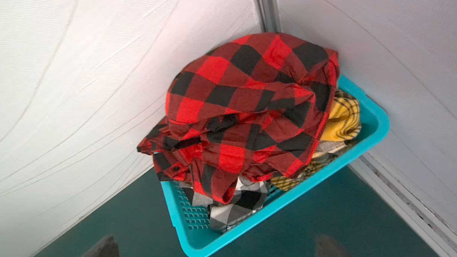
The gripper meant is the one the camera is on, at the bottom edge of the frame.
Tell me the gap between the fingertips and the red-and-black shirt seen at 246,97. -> The gap is 0.230 meters.
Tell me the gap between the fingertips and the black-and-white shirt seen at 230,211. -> The gap is 0.265 meters.
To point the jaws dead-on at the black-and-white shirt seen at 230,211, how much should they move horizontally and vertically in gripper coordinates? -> The gripper should go 0.038 meters right and 0.181 meters down.
